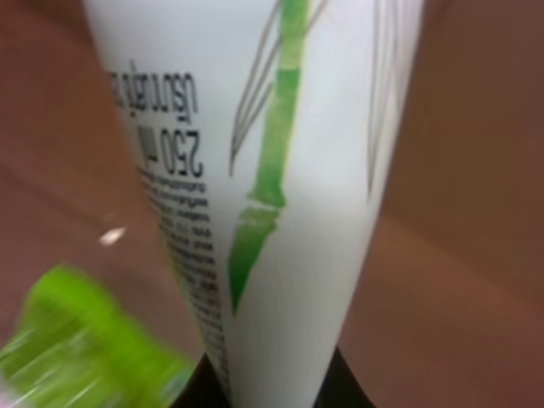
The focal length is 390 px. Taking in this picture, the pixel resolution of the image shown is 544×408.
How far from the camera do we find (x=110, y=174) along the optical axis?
0.334 meters

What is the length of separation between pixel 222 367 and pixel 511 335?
0.400 metres

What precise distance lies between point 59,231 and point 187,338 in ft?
0.411

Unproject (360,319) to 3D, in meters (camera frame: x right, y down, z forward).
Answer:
(0.075, 0.098, 0.335)

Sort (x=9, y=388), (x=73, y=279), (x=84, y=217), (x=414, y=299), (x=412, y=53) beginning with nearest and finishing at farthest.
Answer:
1. (x=9, y=388)
2. (x=73, y=279)
3. (x=412, y=53)
4. (x=84, y=217)
5. (x=414, y=299)

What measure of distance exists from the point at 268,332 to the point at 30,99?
1.237 feet

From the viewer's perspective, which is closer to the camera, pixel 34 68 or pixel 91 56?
pixel 34 68

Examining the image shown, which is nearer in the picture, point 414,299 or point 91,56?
point 414,299

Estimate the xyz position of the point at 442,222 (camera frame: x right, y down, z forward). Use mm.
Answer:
(172, 18, 395)

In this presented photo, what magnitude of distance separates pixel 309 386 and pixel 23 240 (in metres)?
0.292

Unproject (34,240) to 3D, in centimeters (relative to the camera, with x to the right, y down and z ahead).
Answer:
(-17.4, 2.7, 28.7)

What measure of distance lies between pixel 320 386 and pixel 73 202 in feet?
0.987

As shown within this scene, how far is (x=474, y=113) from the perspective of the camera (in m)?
0.307

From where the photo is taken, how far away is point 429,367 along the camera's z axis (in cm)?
33.1

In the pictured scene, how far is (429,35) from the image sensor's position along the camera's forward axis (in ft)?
0.920

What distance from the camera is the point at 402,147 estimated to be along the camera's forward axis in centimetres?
35.4

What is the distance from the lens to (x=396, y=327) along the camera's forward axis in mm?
341

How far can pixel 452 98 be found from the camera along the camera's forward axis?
0.306 m

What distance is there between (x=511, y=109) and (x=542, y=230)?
13.3 cm

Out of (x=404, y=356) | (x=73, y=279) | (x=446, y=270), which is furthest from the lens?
(x=446, y=270)

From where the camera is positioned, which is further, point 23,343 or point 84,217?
point 84,217

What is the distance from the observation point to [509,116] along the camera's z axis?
0.979 feet

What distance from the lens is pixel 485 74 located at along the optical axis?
28.4 cm
